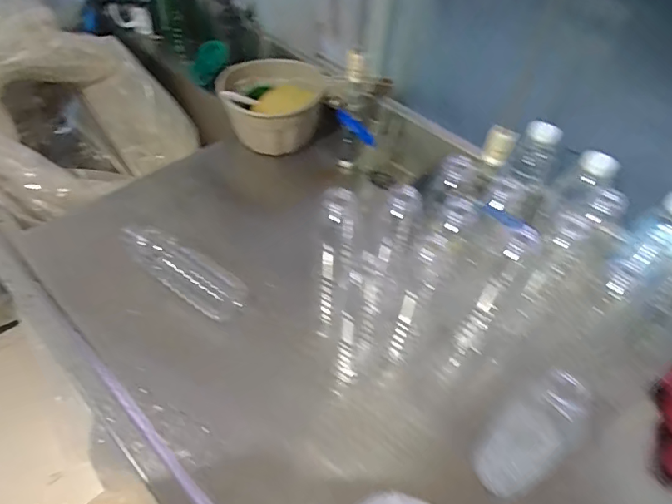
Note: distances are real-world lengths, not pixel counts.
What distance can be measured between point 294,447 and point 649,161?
1.978ft

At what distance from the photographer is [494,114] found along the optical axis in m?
1.024

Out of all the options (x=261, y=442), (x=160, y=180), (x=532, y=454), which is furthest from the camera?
(x=160, y=180)

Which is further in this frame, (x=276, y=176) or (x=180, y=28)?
(x=180, y=28)

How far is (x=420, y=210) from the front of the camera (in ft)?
1.780

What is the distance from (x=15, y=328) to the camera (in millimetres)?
1498

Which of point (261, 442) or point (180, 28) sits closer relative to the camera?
point (261, 442)

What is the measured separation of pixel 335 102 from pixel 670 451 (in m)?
0.631

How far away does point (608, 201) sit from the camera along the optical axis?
548mm

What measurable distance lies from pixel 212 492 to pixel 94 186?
56.5 centimetres

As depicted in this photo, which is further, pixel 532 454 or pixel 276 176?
pixel 276 176

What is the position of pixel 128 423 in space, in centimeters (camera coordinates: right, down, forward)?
(-23.5, 19.4, 55.5)

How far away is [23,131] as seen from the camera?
3.890 feet

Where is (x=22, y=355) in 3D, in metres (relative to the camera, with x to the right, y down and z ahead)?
(-0.985, 0.325, 1.539)

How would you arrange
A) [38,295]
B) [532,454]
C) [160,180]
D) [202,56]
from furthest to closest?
[202,56], [160,180], [38,295], [532,454]

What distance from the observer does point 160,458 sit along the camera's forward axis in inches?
20.45

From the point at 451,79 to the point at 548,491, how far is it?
71.6 centimetres

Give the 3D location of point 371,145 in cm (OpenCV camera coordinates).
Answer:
(6.1, -18.2, 84.4)

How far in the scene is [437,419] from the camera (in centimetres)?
62.2

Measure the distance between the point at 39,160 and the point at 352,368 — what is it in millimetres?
630

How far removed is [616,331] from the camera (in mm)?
573

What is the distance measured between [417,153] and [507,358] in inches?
15.68

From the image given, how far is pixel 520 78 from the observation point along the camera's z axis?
989mm
